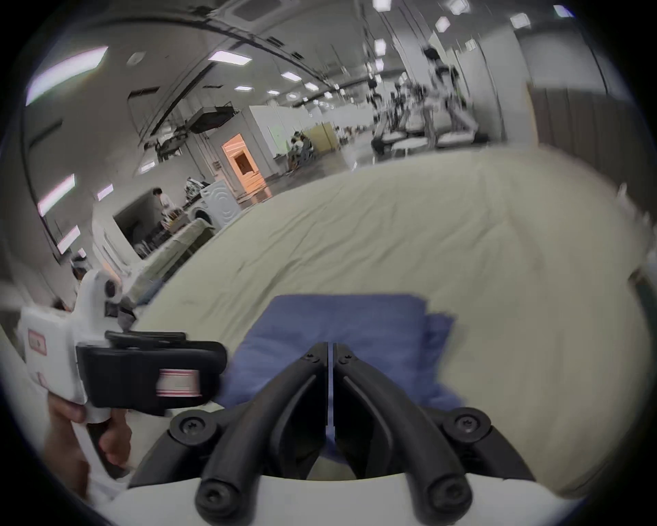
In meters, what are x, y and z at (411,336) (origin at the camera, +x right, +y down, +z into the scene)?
(0.083, 0.073, 0.175)

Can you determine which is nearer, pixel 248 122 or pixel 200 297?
pixel 200 297

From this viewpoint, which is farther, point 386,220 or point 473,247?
point 386,220

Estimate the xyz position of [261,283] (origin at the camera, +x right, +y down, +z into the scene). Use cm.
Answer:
(-13.7, 4.3, 38.5)

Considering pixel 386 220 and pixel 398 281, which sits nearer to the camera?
pixel 398 281

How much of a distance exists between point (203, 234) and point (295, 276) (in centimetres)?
207.4

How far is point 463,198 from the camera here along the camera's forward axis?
1.156ft

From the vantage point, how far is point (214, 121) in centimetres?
492.5

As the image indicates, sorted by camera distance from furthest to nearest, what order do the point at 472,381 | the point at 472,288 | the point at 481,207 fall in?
the point at 481,207, the point at 472,288, the point at 472,381

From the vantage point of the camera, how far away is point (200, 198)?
2233 mm

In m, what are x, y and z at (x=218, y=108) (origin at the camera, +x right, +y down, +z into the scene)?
(-3.810, -5.358, 4.654)

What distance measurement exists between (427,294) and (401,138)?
152.21 inches

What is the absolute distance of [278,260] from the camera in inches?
17.28

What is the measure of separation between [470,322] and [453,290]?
0.166 ft

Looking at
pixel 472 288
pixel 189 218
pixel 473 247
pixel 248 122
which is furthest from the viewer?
pixel 248 122

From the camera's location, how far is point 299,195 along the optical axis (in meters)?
0.90

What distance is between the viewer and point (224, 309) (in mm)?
366

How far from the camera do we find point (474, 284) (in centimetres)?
19.6

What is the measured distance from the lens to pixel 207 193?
227.9 cm

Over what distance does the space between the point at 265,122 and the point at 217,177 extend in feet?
9.43

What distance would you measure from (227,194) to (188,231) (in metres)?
1.25

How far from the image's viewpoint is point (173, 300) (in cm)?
55.4

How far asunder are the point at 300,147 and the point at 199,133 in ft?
14.05
